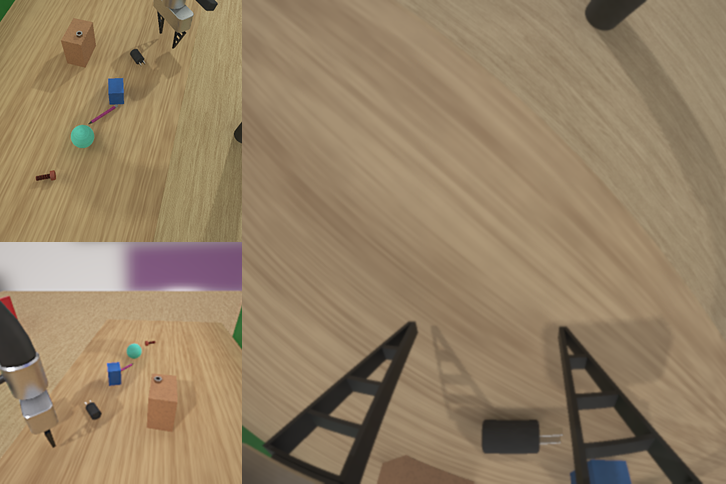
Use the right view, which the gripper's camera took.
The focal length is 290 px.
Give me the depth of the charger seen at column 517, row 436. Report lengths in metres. 0.164 metres
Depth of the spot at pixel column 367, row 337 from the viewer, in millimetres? 161 millimetres
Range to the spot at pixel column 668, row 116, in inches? 23.6 inches
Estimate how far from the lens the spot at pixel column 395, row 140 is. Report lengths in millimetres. 113 millimetres
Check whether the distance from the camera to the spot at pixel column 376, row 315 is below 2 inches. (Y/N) N
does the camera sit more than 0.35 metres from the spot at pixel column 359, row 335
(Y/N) N
